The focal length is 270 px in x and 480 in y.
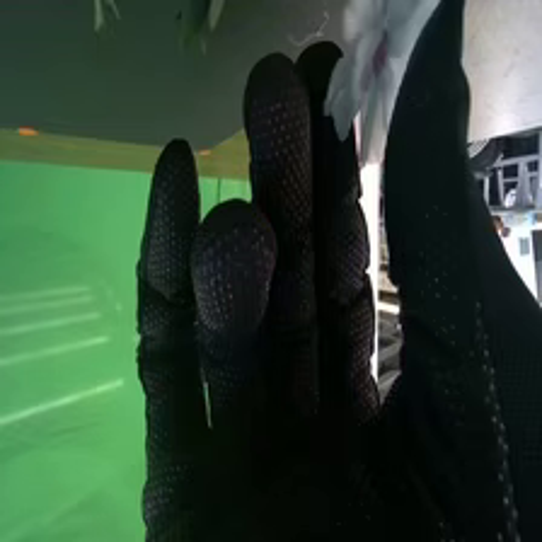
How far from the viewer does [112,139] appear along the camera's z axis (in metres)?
0.251

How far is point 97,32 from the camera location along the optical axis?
154 millimetres

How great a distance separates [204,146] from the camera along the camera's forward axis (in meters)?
0.289

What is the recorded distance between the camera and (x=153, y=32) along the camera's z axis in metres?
0.159

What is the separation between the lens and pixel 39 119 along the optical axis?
211 mm

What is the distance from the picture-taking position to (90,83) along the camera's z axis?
18.7cm

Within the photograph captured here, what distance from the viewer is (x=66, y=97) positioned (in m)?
0.195

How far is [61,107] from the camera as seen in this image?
0.203 meters

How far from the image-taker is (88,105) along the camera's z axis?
205mm
